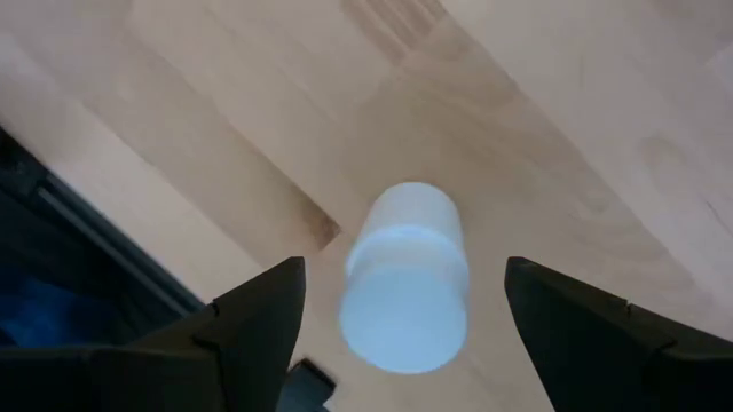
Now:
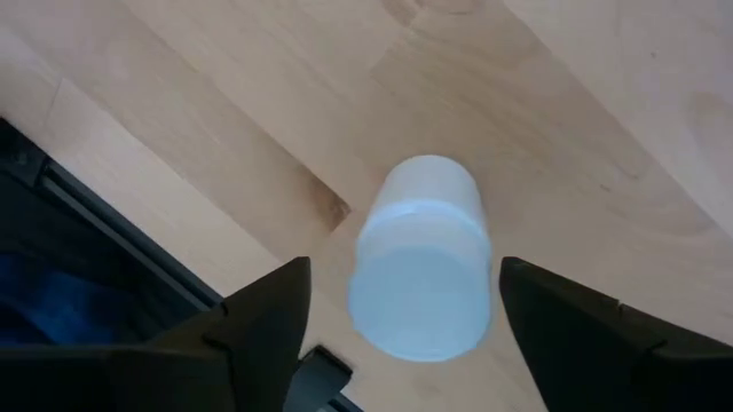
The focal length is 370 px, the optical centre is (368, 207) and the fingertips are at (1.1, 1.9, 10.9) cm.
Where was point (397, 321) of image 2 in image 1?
[384, 333]
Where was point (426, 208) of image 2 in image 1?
[412, 233]
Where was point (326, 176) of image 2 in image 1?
[319, 198]
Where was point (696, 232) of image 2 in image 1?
[652, 259]
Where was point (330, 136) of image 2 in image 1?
[323, 161]
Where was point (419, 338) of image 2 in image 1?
[403, 349]
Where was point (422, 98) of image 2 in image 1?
[409, 130]
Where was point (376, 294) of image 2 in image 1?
[365, 309]
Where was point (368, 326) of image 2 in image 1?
[356, 338]
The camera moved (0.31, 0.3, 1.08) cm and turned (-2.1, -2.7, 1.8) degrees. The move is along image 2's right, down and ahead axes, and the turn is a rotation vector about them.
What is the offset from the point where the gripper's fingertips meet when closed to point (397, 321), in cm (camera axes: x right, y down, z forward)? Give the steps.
In image 1: (384, 333)
Lens distortion: small
Corrected for the turn = (384, 333) rotated by (2.1, 2.7, -1.8) degrees = (405, 318)
Parallax in x = 405 - 397 = 8 px, too small to triangulate
Depth ≈ 9.5 cm
Right of the camera = (x - centre x) * depth / focal length = (397 - 368) * 9.5 / 370 = 0.7 cm
Down from the camera = (y - centre y) * depth / focal length = (321 - 207) * 9.5 / 370 = 2.9 cm
From the fingertips = (right, down, depth) - fingertips = (0.7, 2.9, 9.5) - (1.1, 1.9, 10.9) = (-0.4, 1.0, -1.4) cm
Is that point where the fingertips would close? yes
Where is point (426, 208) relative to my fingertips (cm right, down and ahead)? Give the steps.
In image 1: (412, 233)
Lens distortion: small, but the shift is too small to rely on once the turn is undone
Depth ≈ 10.1 cm
Right of the camera = (x - centre x) * depth / focal length = (426 - 368) * 10.1 / 370 = 1.6 cm
Down from the camera = (y - centre y) * depth / focal length = (208 - 207) * 10.1 / 370 = 0.0 cm
From the fingertips = (right, down, depth) - fingertips = (1.6, 0.0, 10.1) - (1.1, 1.9, 10.9) = (0.5, -1.9, -0.8) cm
Is that point where the fingertips would close? no
